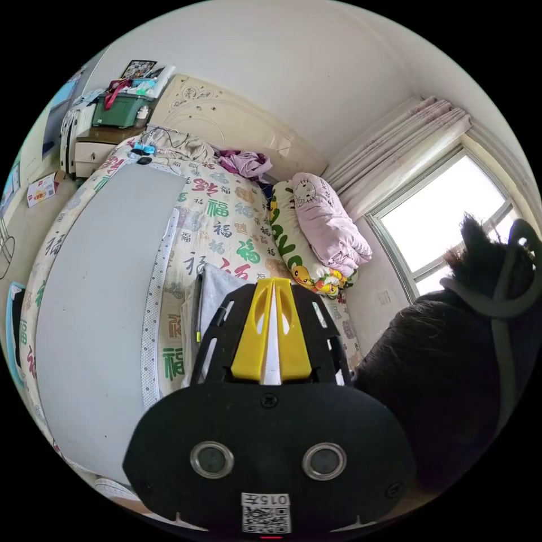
Q: camera to pixel 395,210 distance pls
A: Its depth is about 127.8 cm.
Q: How far is pixel 254,159 away from pixel 191,202?
A: approx 94.4 cm
Q: Depth comparison between pixel 191,202 and pixel 253,215: which is farther?
A: That would be pixel 253,215.
Q: Which one is closer up, pixel 388,278 or pixel 266,271?
A: Pixel 266,271 is nearer.
Q: What distance separates pixel 388,278 from pixel 395,210?
A: They're about 76.2 cm apart.
Q: Need depth of pixel 254,159 from the camera.
A: Close to 136.2 cm.
